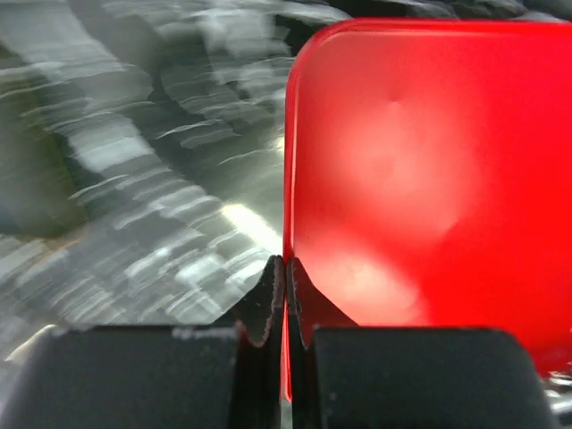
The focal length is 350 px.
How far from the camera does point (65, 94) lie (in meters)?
0.24

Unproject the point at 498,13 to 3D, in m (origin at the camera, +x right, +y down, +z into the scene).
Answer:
(0.094, -0.093, 0.157)

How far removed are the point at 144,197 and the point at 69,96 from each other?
0.09 metres

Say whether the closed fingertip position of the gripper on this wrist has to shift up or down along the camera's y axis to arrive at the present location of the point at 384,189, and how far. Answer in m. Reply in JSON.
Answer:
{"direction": "up", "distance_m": 0.034}

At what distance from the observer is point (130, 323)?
1.237ft

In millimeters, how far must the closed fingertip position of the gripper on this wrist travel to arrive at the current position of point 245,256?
134

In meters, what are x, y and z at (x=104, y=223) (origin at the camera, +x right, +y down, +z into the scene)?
(-0.163, 0.005, 0.305)

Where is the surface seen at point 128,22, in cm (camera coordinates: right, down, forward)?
(-9.6, -11.6, 20.5)

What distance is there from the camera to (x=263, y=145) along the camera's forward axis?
0.22 m

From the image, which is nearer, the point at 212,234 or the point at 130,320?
the point at 212,234

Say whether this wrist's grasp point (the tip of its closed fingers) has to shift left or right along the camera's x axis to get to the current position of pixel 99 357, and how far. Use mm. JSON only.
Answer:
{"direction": "left", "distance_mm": 16}

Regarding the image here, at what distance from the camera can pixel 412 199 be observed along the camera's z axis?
0.18 m

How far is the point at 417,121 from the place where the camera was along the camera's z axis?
0.17 m

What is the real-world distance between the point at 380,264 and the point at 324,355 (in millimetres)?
161

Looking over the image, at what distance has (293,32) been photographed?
0.18 meters

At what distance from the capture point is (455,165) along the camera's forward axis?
0.587 feet

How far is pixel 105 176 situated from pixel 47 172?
0.06 m

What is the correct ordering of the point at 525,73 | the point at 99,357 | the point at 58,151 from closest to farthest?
the point at 99,357, the point at 525,73, the point at 58,151

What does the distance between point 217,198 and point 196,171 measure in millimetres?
25

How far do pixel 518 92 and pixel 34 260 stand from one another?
443 mm

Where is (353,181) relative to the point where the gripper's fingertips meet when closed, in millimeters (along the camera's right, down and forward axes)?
(33, -37, 24)

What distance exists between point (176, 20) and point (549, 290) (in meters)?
0.27

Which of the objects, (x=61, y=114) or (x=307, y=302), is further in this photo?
(x=61, y=114)

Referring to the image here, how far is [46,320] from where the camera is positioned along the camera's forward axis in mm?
429

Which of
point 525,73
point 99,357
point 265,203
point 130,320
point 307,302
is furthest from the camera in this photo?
point 130,320

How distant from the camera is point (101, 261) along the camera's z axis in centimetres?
33.5

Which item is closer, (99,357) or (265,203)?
(99,357)
